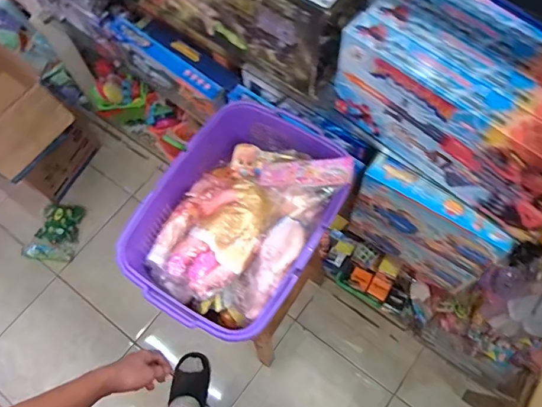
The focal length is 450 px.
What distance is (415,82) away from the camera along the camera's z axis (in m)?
0.66

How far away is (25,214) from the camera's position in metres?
1.69

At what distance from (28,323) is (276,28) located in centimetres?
135.5

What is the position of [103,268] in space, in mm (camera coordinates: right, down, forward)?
(-609, 238, 1632)

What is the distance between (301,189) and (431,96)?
0.868 feet

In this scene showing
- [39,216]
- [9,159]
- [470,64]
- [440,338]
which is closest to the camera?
[470,64]

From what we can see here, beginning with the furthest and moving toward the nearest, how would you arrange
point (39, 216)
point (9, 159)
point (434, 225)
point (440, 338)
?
point (39, 216) > point (440, 338) > point (9, 159) > point (434, 225)

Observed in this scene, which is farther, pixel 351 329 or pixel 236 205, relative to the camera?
pixel 351 329

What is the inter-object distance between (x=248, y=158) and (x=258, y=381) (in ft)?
2.84

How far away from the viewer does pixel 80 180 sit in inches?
67.19

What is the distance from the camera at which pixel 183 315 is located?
0.72 m

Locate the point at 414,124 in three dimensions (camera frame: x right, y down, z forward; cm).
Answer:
(22.8, -12.5, 72.7)

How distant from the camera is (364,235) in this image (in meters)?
1.06

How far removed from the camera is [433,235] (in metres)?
0.85

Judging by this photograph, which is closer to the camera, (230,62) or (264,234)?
(264,234)

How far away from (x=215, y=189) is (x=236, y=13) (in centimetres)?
31.7

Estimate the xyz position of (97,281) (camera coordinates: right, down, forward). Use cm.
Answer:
(-63.0, 28.3, 162.9)

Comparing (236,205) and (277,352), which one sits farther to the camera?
(277,352)

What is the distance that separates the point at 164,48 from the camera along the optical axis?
1.10m

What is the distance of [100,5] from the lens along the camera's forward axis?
1.16m

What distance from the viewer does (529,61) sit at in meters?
0.65

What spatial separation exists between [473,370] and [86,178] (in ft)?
4.96

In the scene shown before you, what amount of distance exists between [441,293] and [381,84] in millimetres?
813
